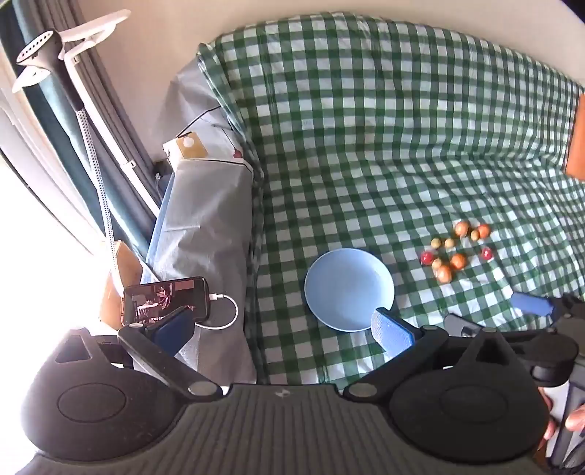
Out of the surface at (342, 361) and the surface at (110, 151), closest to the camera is the surface at (342, 361).
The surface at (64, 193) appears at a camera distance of 0.81 meters.
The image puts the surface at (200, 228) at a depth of 0.51 meters.
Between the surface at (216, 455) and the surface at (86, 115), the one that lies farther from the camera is the surface at (86, 115).
